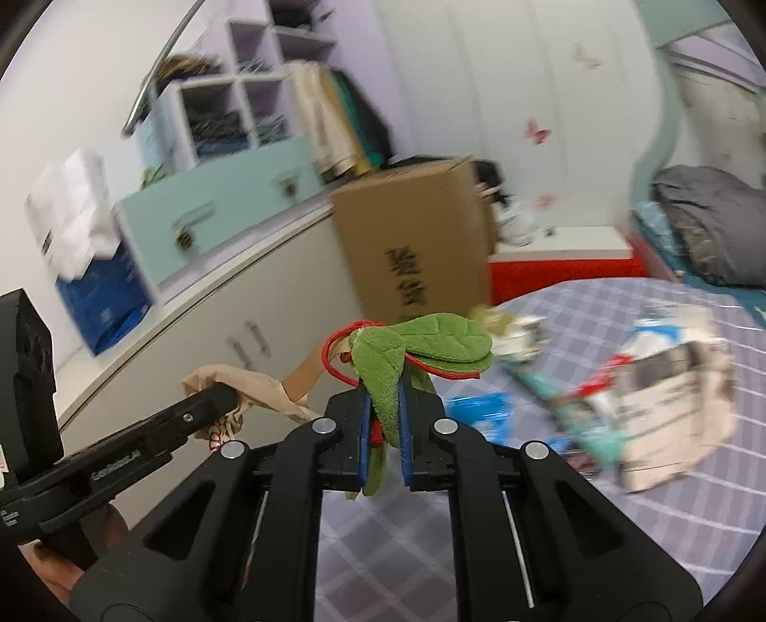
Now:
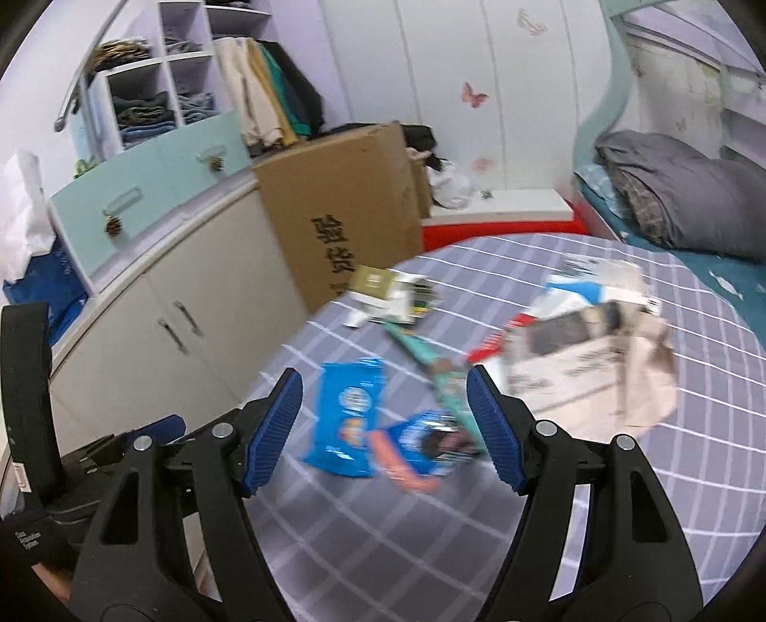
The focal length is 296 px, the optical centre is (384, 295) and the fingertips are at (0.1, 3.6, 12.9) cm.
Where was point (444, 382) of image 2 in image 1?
[565, 413]
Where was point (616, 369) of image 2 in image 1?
[694, 399]
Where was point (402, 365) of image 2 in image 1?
[521, 399]
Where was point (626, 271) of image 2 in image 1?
[698, 314]
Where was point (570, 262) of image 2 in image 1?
[651, 306]
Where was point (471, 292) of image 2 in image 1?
[573, 332]
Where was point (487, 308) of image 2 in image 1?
[587, 348]
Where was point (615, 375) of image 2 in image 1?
[693, 404]
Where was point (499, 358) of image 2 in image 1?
[609, 391]
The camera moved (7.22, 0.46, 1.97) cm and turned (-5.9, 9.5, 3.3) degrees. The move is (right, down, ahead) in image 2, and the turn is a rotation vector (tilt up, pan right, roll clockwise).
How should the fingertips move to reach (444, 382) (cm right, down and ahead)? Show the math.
In image 1: (565, 413)
Lens distortion: too large to triangulate
Depth ≈ 19.8 cm
Right of the camera ≈ 4.2 cm
Down from the camera ≈ 6.1 cm
Offset = (right, down, depth) − fingertips = (4.2, 6.1, 19.8) − (0.1, 3.6, 12.9) = (4.1, 2.5, 6.9) cm
Is that point where the fingertips would close? no
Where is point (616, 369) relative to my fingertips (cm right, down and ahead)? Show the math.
In image 1: (694, 399)
Lens distortion: too large to triangulate
Depth ≈ 15.1 cm
Right of the camera ≈ 15.9 cm
Down from the camera ≈ 5.1 cm
Offset = (right, down, depth) − fingertips = (15.9, 5.1, 15.1) − (0.1, 3.6, 12.9) = (15.8, 1.5, 2.2) cm
Is that point where the fingertips would close? no
